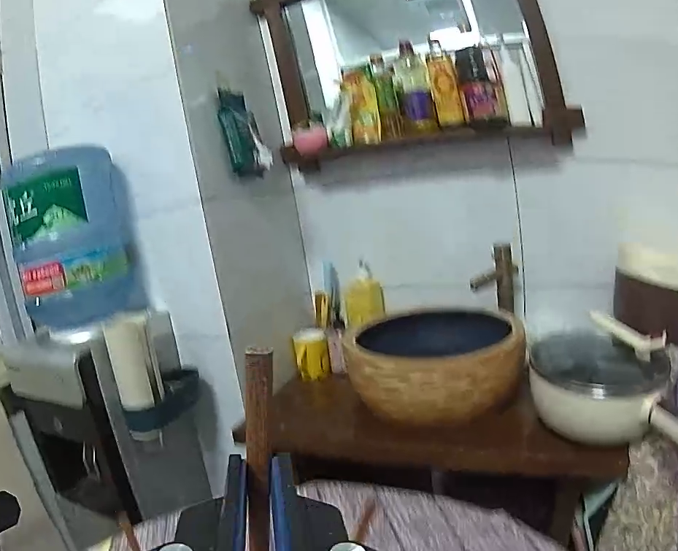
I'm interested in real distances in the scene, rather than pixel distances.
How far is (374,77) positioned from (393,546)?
3.196 ft

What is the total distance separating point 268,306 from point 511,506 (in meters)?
0.71

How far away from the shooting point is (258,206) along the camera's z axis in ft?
3.55

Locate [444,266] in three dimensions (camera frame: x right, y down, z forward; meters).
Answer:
(0.271, -0.030, 1.138)

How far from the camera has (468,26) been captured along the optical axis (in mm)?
916

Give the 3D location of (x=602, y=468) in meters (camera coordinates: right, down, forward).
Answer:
(0.463, 0.293, 0.613)

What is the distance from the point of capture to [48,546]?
2.781 feet

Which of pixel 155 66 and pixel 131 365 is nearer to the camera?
pixel 131 365

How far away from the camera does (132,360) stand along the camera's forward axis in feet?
2.49

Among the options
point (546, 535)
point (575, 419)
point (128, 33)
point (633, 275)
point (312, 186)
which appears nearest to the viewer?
point (575, 419)

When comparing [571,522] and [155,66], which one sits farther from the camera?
[155,66]

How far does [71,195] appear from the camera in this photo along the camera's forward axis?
77.6cm

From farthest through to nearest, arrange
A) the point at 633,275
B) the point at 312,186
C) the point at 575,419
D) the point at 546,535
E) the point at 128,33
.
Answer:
the point at 312,186 > the point at 128,33 > the point at 633,275 > the point at 546,535 > the point at 575,419

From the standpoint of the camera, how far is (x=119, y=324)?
2.478 feet

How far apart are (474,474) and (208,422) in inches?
24.84

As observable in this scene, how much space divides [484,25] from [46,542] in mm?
1763

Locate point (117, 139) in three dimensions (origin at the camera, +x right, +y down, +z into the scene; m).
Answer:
(-0.498, -0.339, 0.929)

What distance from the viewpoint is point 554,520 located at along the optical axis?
2.252 ft

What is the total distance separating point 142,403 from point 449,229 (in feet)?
2.70

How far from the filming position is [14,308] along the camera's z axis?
0.93m

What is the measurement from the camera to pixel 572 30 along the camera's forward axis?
88.2 centimetres

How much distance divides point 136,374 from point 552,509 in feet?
2.76

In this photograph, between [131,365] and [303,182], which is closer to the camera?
[131,365]
